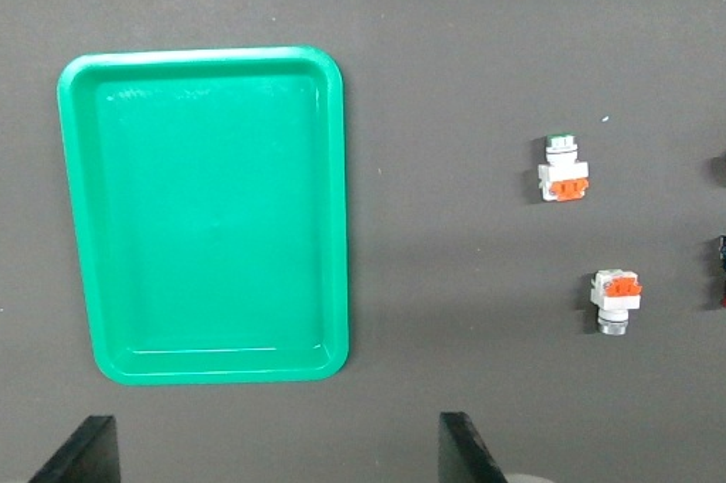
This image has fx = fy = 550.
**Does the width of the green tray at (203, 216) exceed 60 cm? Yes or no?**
no

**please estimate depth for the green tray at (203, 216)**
55.7 cm from the camera.

